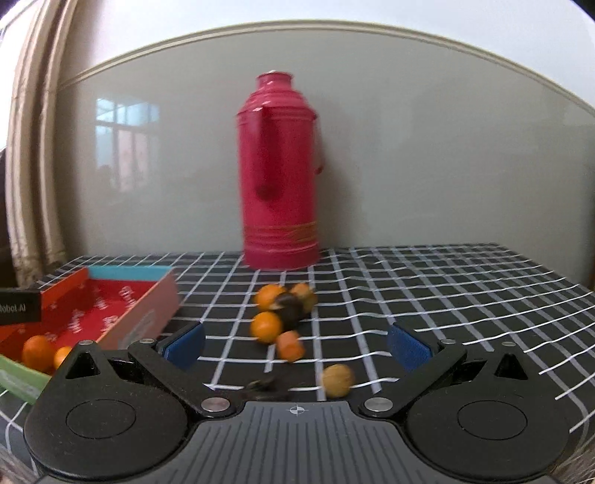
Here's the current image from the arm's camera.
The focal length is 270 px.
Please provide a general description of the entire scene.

A table covered with a black cloth bearing a white grid pattern holds a tall red flask, a group of small round fruit-like items in orange, brown and dark tones, and an open box with a red interior containing orange items. A black gripper with two blue-padded fingers extends into view from the bottom. Behind the table are a glossy pale panel and, on the left, a beige curtain.

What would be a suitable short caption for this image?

Gripper before a table with flask and fruit

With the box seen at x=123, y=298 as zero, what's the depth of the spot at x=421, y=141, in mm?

about 207 millimetres

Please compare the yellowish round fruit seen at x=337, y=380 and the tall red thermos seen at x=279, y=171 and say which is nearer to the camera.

the yellowish round fruit

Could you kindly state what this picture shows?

The picture shows a black robotic gripper facing a grid-patterned tabletop with a red flask, scattered fruit-like items and an open colourful box.

